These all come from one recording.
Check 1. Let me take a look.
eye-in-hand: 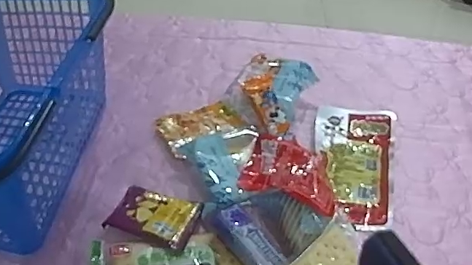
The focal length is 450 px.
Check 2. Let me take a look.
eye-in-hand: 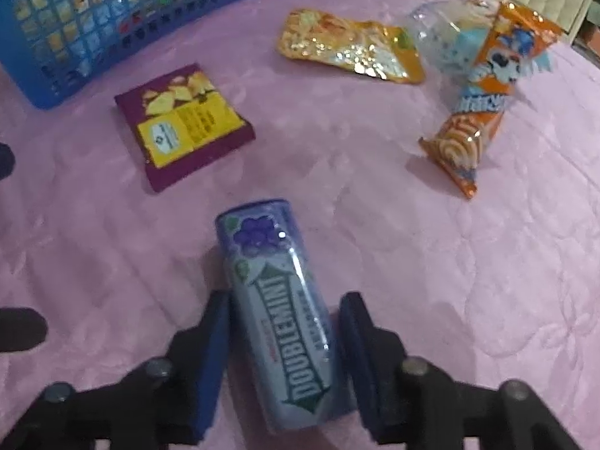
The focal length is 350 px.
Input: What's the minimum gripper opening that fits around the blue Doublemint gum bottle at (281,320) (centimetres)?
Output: Somewhere near 2.9 centimeters.
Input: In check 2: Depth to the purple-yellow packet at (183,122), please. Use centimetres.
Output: The depth is 16.6 centimeters.
